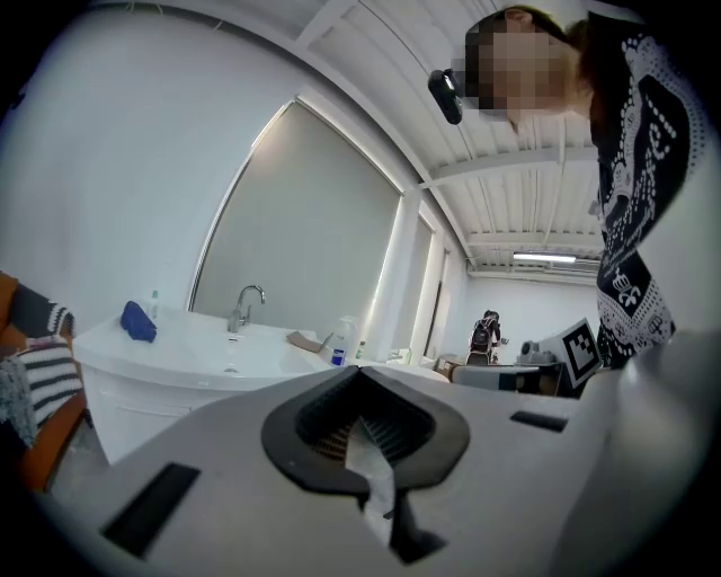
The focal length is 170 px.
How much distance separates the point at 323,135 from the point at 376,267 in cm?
155.8

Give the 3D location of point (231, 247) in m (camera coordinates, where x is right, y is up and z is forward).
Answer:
(-0.851, 0.216, 0.947)

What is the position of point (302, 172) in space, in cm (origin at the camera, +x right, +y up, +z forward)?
(-49.6, 91.8, 126.2)

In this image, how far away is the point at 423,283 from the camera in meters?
2.97

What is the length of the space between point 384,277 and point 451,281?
2.23 m

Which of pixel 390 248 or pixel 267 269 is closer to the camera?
pixel 267 269

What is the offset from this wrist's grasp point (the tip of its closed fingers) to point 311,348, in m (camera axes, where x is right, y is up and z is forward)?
(-0.305, -0.364, 0.850)

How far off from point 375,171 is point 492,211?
2317 millimetres

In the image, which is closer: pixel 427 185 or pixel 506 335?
pixel 427 185

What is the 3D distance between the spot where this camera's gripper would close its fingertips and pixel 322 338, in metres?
1.54

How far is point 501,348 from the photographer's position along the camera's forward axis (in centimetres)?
335.0

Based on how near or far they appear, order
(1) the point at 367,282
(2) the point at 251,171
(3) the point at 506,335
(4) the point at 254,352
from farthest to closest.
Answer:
(3) the point at 506,335 → (1) the point at 367,282 → (2) the point at 251,171 → (4) the point at 254,352

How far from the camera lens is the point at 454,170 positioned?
183.4 cm

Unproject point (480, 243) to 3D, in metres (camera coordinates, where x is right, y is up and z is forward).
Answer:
(2.685, 0.809, 3.274)

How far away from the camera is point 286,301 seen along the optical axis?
4.123 ft

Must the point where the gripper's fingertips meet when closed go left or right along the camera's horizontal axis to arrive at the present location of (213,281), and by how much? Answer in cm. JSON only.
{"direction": "left", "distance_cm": 94.3}

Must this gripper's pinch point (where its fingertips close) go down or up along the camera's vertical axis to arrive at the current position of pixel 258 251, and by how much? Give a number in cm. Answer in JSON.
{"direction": "up", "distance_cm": 25.4}

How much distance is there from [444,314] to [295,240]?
130.62 inches

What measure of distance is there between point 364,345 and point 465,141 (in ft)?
9.13

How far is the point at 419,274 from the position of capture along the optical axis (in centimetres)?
285.0

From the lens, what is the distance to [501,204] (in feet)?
7.39

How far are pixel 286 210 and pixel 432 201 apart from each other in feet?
7.77

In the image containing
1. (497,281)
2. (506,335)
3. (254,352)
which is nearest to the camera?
(254,352)

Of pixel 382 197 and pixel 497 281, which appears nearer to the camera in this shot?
pixel 382 197

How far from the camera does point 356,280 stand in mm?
1803

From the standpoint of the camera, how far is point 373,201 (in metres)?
1.92

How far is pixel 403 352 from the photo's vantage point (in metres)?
2.58
